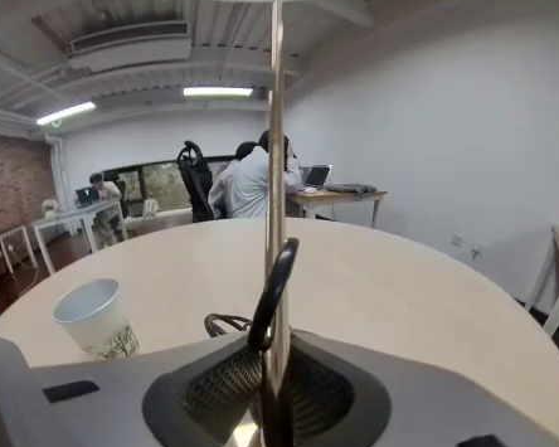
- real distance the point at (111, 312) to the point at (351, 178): 2.83 metres
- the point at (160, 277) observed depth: 0.34 metres
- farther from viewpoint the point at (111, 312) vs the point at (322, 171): The point at (322, 171)
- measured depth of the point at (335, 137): 2.72 metres
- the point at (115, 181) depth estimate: 2.95 metres
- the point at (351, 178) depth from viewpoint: 2.59 metres
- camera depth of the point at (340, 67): 2.26 metres
